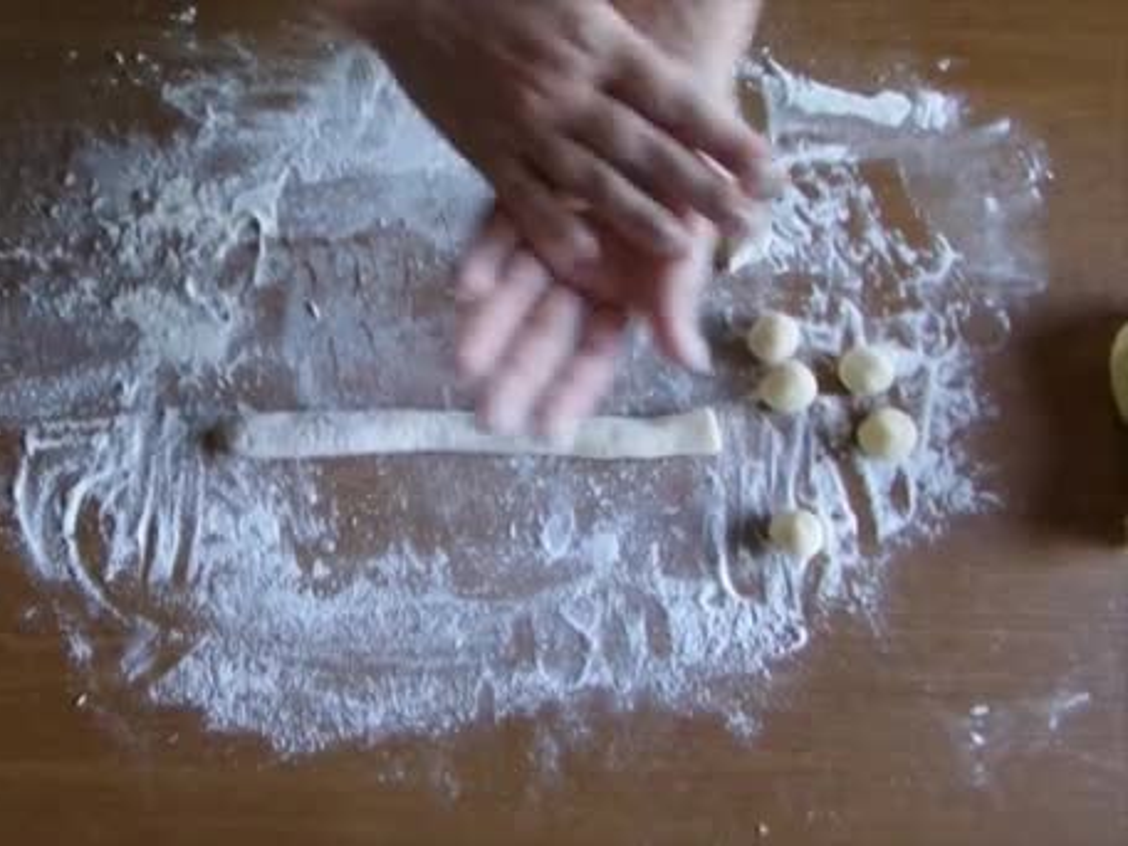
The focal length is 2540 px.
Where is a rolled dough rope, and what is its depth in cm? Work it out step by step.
Pixel: (458, 434)
Edge pixels: (216, 434), (716, 439)
Apparent span = sqrt((716 - 216)^2 + (439 - 434)^2) = 500 px
Actual span ≈ 25.0 cm
Depth = focal length * actual span / apparent span = 2540 * 25.0 / 500 = 127.0 cm
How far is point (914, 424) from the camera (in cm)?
129.1
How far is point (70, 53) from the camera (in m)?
1.315
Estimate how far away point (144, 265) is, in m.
1.293
